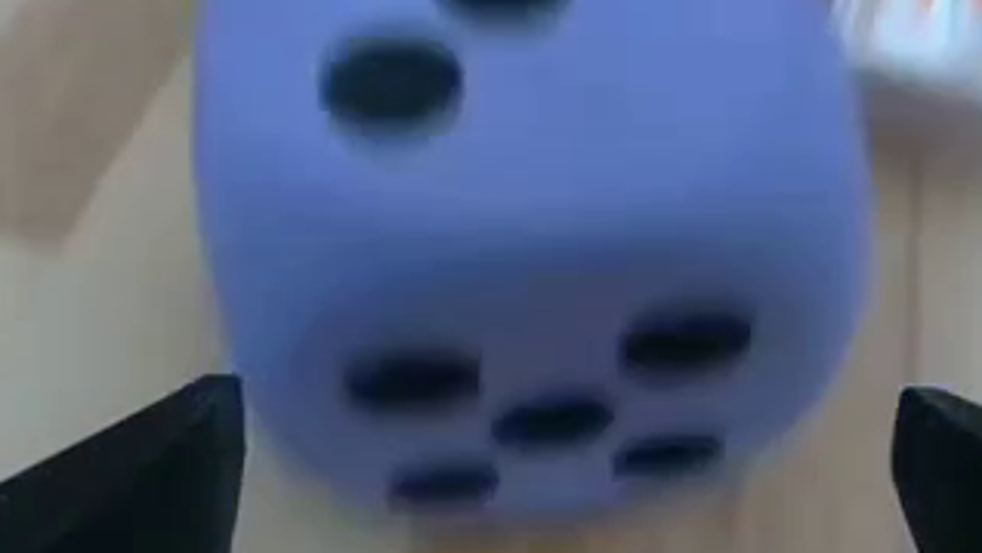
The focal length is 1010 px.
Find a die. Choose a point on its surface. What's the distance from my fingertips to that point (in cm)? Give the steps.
Where the fingertips would meet: at (576, 422), depth ≈ 10.9 cm
Die: at (529, 165), depth ≈ 10.8 cm
Forward = object depth - fingertip depth = 10.8 - 10.9 = -0.1 cm
Right of the fingertips ≈ -0.5 cm
Down from the fingertips ≈ -2.8 cm
Total distance = sqrt(forward^2 + right^2 + down^2) = sqrt((-0.1)^2 + (-0.5)^2 + (-2.8)^2) = 2.8 cm
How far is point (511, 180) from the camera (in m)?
0.107
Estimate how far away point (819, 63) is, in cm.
11.6
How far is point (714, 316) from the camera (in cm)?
11.5
